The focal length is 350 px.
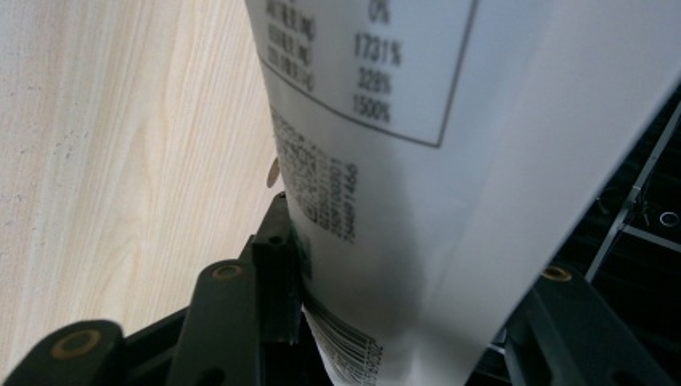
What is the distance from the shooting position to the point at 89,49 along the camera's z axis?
0.15 m

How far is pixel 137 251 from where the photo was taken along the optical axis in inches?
9.33

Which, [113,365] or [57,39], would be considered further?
[57,39]

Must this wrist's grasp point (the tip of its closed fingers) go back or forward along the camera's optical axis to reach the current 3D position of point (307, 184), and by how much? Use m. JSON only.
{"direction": "back", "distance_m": 0.050}

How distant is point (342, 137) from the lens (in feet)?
0.17

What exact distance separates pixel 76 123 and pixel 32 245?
6.0 centimetres

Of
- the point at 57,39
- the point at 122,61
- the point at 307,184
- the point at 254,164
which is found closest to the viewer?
the point at 307,184

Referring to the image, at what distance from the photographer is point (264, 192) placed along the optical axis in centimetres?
45.6

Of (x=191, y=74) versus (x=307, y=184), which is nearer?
(x=307, y=184)

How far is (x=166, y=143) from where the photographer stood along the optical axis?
0.23 meters

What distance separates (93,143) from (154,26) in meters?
0.07

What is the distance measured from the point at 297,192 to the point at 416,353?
0.142 feet

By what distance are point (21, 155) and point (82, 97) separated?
0.114 ft

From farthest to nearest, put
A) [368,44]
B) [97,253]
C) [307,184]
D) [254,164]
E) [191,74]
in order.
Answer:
[254,164], [191,74], [97,253], [307,184], [368,44]

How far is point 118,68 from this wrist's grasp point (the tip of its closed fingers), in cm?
14.7

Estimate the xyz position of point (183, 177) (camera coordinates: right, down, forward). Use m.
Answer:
(-0.117, -0.011, 0.261)

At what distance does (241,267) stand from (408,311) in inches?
1.39

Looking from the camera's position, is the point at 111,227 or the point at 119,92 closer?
the point at 119,92

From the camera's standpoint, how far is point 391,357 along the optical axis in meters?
0.08

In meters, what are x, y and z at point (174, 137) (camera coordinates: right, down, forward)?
(-0.110, -0.037, 0.232)

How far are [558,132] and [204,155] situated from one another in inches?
10.73

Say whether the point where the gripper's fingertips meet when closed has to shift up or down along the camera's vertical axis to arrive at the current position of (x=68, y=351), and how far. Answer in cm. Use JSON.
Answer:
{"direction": "down", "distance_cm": 1.8}

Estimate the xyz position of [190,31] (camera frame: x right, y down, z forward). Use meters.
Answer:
(-0.090, -0.097, 0.209)

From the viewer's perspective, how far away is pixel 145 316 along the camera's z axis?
27.7 centimetres

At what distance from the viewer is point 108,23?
157 mm

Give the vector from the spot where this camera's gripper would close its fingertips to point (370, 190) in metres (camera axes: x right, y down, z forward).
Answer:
(-0.004, -0.007, -0.057)

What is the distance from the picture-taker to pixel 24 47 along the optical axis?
129 mm
